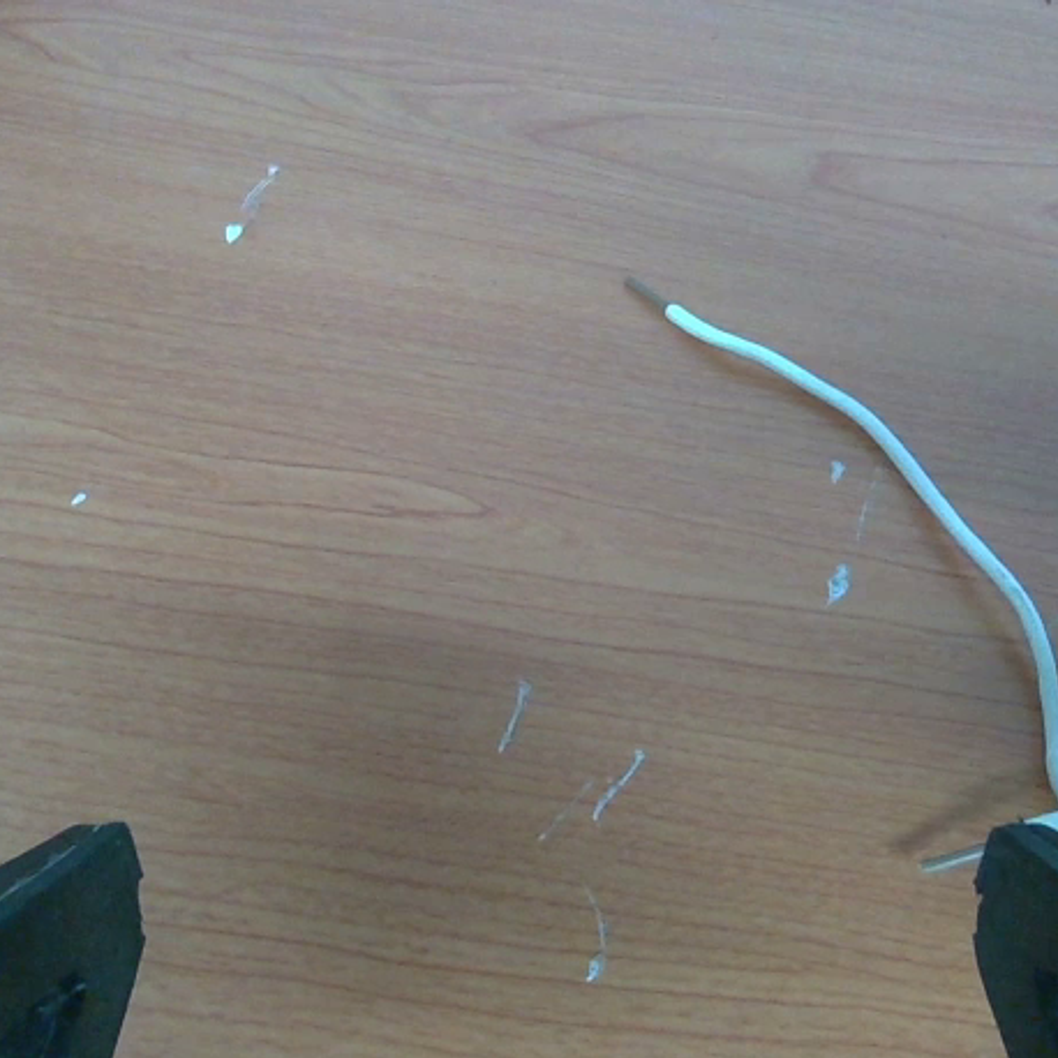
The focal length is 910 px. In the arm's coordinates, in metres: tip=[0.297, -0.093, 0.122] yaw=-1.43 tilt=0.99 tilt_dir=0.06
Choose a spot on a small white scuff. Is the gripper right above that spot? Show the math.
Small white scuff: at (842, 583)
Spot straight below the gripper: (497, 994)
Gap right in the picture ≈ 0.091 m
Gap up in the picture ≈ 0.103 m
Picture right, in the arm's axes = (cos(yaw), sin(yaw)) = (cos(-1.43), sin(-1.43)) = (0.140, -0.990)
Picture up, in the arm's axes = (-sin(yaw), cos(yaw)) = (0.990, 0.140)
Move = gap right × picture right + gap up × picture up = 0.091 × (0.140, -0.990) + 0.103 × (0.990, 0.140) = (0.115, -0.076) m
Target = tip + move = (0.297, -0.093) + (0.115, -0.076) = (0.412, -0.169) m
Distance to move = √(0.115² + (-0.076)²) = 0.138 m
Lined up (within 0.02 m)? 0.138 ≥ 0.02, so no
